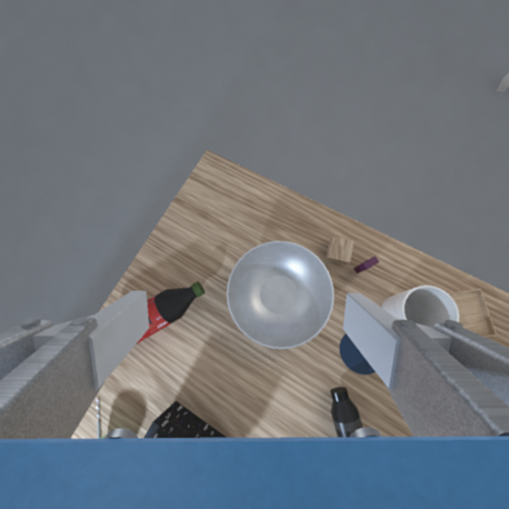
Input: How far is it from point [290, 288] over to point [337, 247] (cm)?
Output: 12.8 centimetres
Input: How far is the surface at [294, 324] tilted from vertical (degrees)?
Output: 47°
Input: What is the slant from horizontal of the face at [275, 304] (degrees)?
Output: 0°
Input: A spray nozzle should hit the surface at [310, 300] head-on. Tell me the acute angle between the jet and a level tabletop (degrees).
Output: 50°
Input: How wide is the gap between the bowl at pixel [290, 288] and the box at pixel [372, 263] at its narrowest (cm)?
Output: 6.7 centimetres
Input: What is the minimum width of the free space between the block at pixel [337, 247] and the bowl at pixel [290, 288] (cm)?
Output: 3.7 centimetres
